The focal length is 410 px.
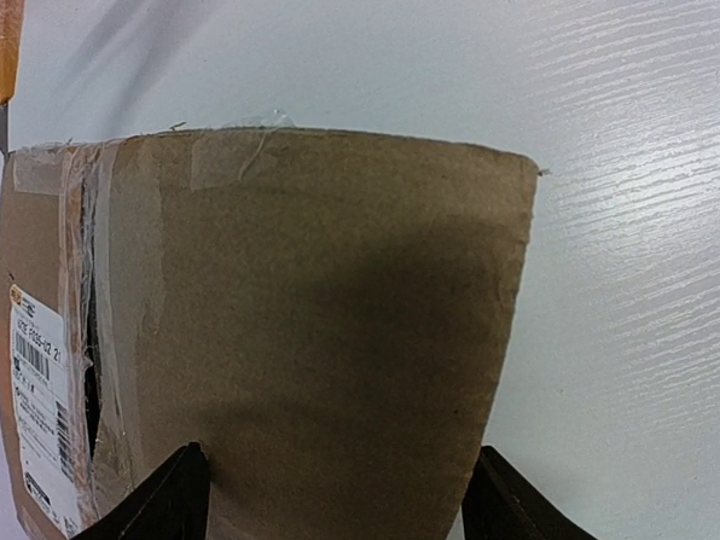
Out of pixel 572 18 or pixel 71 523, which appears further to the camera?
pixel 71 523

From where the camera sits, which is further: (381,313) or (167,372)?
(167,372)

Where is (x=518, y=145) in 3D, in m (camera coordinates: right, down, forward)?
(0.055, -0.042, 0.130)

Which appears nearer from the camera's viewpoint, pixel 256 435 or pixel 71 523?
pixel 256 435

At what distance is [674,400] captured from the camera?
105 mm

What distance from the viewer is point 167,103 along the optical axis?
210mm

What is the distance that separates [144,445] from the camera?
0.334ft

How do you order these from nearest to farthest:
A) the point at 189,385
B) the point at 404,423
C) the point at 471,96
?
the point at 404,423
the point at 189,385
the point at 471,96

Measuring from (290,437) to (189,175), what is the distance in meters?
0.063

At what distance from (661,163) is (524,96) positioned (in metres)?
0.053

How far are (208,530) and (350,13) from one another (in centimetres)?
20.0

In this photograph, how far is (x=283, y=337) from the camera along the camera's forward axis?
80 millimetres

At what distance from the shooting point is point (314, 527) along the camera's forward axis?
0.258 ft

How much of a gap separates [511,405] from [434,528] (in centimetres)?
7.2

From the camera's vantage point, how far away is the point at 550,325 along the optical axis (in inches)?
4.94

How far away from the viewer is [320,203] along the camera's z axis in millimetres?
75

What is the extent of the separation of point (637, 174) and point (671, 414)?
81mm

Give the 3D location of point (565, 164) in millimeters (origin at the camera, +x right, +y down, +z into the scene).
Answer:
(69, -34, 123)

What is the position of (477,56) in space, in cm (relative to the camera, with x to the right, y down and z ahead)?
(4.5, -7.9, 13.5)

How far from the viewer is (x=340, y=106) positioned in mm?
160

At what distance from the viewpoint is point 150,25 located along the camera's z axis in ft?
0.742

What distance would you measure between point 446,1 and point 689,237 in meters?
0.126

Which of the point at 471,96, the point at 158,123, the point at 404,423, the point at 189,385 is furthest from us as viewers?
the point at 158,123
